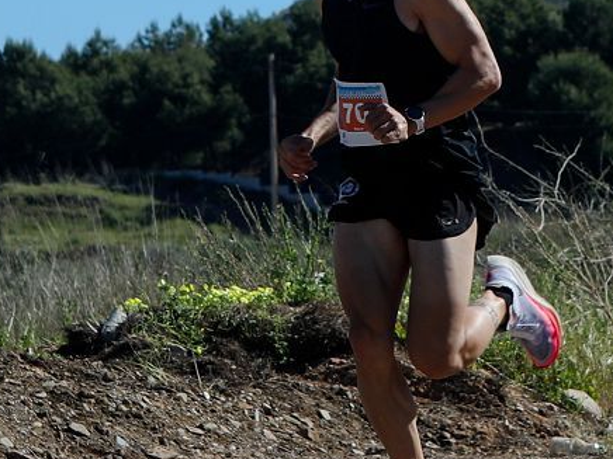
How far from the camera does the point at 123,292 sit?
764 inches

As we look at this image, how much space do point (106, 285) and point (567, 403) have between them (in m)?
4.51

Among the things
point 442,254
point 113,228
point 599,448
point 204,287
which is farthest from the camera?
point 113,228

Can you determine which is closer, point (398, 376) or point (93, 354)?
point (398, 376)

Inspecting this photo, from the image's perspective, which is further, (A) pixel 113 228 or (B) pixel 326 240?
(A) pixel 113 228

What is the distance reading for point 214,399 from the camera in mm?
15127

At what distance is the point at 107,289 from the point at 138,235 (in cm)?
290

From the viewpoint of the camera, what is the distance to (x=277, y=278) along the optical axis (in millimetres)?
18078

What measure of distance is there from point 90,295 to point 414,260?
31.6ft

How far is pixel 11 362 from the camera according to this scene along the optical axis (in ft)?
49.1

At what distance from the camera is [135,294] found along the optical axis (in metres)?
19.2

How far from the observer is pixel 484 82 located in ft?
31.9

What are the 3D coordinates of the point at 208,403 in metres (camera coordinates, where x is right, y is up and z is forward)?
(-0.41, -0.74, 15.02)

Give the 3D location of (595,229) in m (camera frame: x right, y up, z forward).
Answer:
(1.65, 0.00, 20.15)

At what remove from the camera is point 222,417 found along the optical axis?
584 inches

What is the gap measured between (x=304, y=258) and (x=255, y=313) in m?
2.03

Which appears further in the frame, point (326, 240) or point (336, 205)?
point (326, 240)

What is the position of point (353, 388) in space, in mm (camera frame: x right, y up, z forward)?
(209, -704, 15667)

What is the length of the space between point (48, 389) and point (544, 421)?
7.30 feet

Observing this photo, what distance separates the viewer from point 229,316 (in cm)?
1603

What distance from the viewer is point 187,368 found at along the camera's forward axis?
15.5 m

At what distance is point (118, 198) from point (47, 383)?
2000 cm

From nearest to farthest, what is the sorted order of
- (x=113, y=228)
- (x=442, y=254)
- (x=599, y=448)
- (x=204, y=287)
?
(x=442, y=254) < (x=599, y=448) < (x=204, y=287) < (x=113, y=228)
